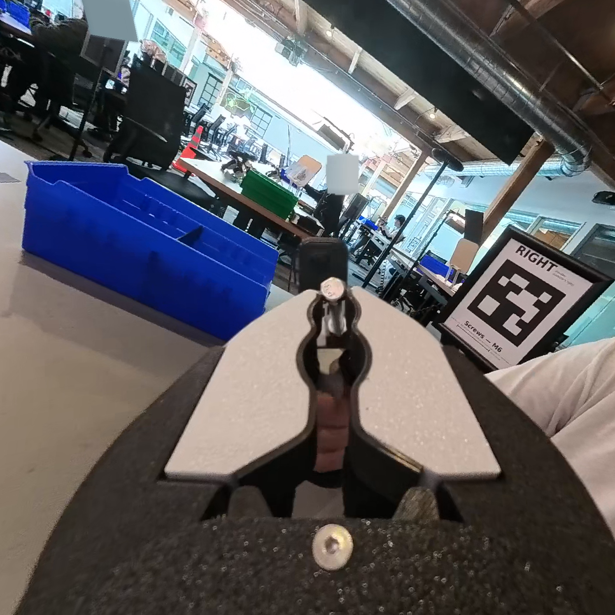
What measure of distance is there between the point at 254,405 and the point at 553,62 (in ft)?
15.503

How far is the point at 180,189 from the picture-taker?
2.365 meters

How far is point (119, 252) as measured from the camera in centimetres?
41.8

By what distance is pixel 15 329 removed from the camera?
0.320 metres

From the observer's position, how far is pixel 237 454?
6.7 cm

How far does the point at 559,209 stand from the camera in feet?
14.149

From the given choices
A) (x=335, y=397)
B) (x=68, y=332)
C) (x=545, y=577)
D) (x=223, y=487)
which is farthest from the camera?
(x=68, y=332)

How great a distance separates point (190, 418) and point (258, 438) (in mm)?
17

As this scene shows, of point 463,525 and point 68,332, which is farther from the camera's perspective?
point 68,332

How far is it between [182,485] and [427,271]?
9.878 ft

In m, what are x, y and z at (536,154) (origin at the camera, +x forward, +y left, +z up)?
(3.758, -2.762, 1.827)

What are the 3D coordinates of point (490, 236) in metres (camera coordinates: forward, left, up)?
(4.486, -2.618, 0.995)

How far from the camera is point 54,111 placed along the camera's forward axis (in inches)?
124.79

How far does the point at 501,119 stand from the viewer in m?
3.771

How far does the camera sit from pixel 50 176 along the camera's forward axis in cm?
42.2

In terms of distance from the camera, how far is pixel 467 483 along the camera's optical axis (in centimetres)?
5.8

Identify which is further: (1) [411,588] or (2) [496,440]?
(2) [496,440]

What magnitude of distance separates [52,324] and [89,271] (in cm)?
10.7

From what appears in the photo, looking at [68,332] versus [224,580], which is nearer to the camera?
[224,580]

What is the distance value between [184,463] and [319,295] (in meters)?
0.070

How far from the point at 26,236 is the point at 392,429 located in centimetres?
49.6

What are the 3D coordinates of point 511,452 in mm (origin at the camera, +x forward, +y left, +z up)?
(62, -41, -29)

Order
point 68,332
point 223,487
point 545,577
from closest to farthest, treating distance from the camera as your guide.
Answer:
point 545,577 → point 223,487 → point 68,332
